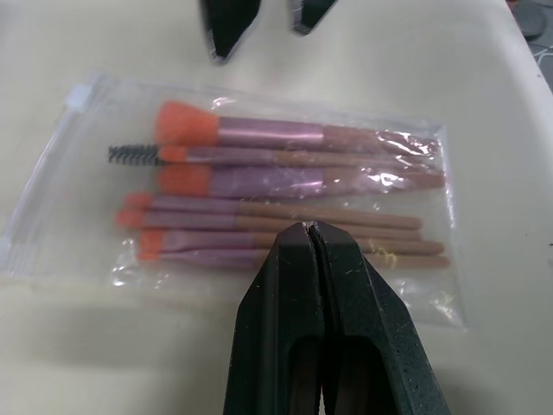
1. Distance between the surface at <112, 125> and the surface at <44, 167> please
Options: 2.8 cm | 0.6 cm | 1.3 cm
2.8 cm
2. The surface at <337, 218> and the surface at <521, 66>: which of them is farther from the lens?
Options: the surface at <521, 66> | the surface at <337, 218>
the surface at <521, 66>
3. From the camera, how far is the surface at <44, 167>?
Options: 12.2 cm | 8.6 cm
12.2 cm
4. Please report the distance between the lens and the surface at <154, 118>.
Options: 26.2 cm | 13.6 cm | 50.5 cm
13.6 cm
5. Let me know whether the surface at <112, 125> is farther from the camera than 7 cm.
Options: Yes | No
Yes
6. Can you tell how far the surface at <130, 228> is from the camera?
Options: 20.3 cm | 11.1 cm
11.1 cm
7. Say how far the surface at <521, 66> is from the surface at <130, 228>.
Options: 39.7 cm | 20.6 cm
20.6 cm
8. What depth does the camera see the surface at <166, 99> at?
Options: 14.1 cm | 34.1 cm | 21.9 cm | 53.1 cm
14.1 cm
